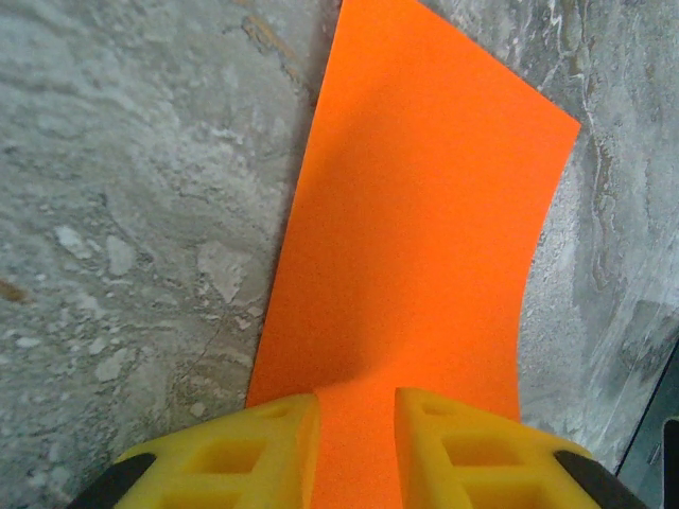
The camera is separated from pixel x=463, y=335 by 4.9 inches.
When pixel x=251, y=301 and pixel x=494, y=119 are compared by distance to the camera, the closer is pixel x=251, y=301.
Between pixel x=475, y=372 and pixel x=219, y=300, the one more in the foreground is pixel x=219, y=300.
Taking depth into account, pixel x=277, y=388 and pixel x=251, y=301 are 0.8 inches apart.
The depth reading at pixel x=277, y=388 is 3.3 inches.
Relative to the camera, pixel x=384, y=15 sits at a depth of 2.8 inches.
